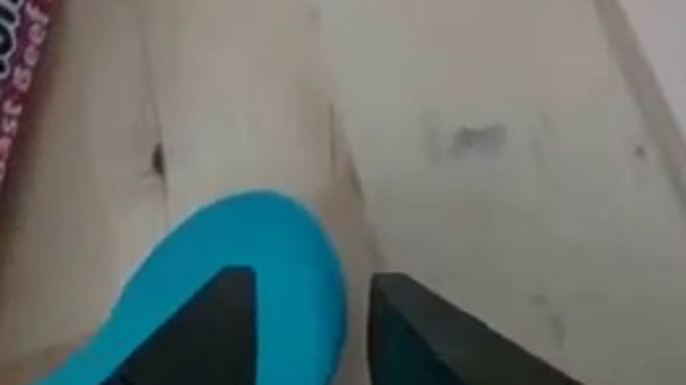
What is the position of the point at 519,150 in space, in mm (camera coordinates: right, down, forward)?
(25, -6, 125)

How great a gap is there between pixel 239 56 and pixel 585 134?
0.058 metres

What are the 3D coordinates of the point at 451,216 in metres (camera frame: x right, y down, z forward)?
(0.015, 0.003, 0.126)

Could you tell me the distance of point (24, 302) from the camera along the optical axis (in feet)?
0.493

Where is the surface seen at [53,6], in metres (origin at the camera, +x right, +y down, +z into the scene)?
(-0.058, -0.037, 0.163)

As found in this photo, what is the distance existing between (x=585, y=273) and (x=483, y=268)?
1.3 cm

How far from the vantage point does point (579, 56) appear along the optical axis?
125mm

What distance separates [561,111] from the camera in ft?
0.407

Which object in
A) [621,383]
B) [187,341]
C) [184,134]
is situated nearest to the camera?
[187,341]

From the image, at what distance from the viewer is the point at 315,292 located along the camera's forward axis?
122 mm

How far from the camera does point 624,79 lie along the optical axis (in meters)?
0.122

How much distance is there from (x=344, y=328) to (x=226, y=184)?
3.2 centimetres

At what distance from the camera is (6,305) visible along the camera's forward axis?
0.498 ft

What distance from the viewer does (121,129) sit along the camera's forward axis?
5.94 inches

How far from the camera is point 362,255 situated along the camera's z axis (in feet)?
0.426

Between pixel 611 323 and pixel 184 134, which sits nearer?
pixel 611 323

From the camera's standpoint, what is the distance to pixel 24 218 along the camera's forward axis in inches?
6.07

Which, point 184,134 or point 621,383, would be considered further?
point 184,134

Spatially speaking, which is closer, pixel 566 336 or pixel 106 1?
pixel 566 336

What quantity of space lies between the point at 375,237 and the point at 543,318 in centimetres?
2.6

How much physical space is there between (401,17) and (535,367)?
0.072m

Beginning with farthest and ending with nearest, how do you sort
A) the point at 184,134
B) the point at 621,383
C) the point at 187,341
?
the point at 184,134 → the point at 621,383 → the point at 187,341

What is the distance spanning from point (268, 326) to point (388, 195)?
0.027 meters
